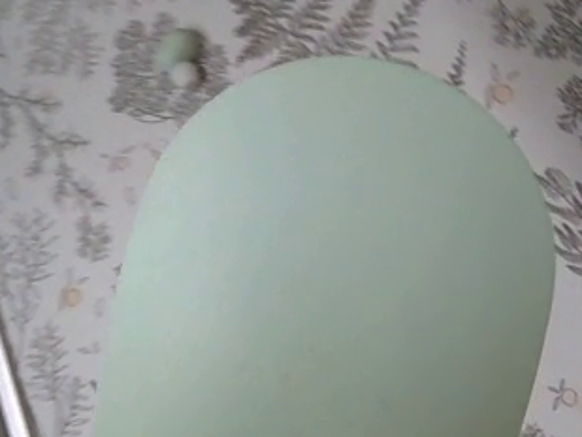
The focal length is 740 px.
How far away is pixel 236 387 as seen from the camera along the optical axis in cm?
6.7

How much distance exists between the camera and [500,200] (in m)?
0.066

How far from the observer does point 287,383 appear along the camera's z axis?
67 mm

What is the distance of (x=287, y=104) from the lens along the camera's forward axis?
0.066 m

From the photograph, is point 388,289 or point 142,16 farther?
point 142,16

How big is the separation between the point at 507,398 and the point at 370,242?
1.9 centimetres

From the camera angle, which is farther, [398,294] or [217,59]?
[217,59]

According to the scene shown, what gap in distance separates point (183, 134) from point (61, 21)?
32.7cm

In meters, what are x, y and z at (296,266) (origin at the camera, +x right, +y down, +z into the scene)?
(0.000, 0.004, 0.066)

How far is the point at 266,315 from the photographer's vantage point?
0.218ft

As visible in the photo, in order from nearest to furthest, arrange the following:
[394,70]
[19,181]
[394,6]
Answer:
1. [394,70]
2. [394,6]
3. [19,181]

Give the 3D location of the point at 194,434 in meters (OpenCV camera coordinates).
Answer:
(-0.009, 0.020, 0.068)

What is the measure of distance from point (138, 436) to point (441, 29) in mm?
273

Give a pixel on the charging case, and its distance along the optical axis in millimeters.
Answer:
(330, 349), 66 millimeters

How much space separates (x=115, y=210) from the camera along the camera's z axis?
1.089 ft

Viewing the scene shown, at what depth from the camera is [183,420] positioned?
0.068 metres

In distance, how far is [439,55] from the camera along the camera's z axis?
1.013 ft
